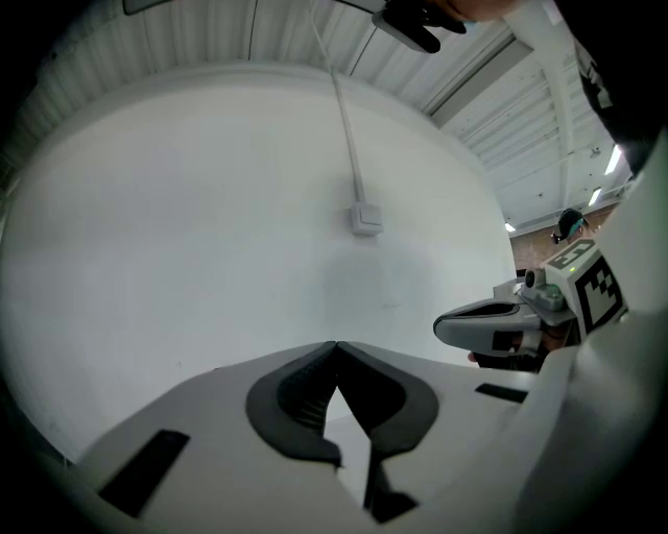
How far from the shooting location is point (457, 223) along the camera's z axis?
67.7 cm

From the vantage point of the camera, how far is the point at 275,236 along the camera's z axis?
37.0 centimetres

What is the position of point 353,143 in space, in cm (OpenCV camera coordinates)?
(7.5, -47.7, 51.6)

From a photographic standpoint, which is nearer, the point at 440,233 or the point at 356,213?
the point at 356,213

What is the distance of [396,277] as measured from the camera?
1.572ft

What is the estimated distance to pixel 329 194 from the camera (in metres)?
0.442

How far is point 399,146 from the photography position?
618 millimetres

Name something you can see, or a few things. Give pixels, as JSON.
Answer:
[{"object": "cable", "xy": [357, 184]}]

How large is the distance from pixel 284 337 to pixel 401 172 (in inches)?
28.76

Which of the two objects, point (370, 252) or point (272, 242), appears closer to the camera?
point (272, 242)

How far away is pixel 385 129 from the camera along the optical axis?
0.613 metres

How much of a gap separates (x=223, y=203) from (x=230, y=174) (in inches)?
3.67

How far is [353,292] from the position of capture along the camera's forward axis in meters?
0.421

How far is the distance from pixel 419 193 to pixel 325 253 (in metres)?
0.515

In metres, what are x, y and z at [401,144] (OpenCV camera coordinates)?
(0.333, -0.605, 0.629)

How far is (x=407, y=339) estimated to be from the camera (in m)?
0.460

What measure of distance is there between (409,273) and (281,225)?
42.6 cm
